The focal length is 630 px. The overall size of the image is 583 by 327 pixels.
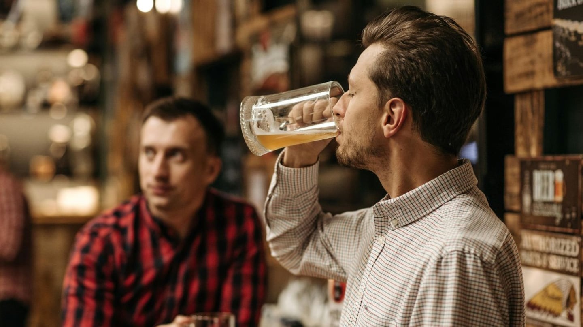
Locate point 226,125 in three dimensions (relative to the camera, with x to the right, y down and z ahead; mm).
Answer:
(-465, -273, 4504)

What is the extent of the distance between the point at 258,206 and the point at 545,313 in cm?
234

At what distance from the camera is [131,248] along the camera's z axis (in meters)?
2.11

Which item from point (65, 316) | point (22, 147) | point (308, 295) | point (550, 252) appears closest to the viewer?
point (550, 252)

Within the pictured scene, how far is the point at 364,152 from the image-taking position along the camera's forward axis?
1.26 m

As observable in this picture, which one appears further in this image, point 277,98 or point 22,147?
point 22,147

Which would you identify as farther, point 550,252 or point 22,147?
point 22,147

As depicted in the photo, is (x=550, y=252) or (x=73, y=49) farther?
(x=73, y=49)

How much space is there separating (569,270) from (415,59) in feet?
2.19

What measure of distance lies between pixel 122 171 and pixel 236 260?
13.9 feet

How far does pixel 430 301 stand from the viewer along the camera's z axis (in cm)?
104

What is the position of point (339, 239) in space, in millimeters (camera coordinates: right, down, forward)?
(121, 189, 1583)

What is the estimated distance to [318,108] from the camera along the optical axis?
1.36 meters

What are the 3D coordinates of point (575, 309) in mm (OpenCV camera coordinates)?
(643, 331, 1435)

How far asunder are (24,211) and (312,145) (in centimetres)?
248

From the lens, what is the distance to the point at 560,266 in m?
1.48

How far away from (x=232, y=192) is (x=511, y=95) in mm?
2960

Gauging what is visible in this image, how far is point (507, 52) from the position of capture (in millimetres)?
1660

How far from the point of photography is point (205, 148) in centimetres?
229

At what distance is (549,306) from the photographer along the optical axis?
1.51 m

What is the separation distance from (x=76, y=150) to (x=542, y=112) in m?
6.29

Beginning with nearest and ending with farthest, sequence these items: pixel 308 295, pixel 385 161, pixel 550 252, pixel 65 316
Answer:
pixel 385 161, pixel 550 252, pixel 65 316, pixel 308 295

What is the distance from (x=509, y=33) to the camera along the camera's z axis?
164cm
